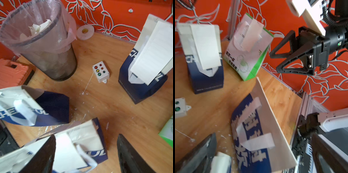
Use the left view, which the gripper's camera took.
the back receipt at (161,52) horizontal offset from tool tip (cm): 18 right
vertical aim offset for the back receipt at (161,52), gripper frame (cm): 5 up
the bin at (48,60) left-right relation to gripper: left
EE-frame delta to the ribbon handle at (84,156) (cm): 1 left, 13 down, 6 forward
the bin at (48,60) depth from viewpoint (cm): 38
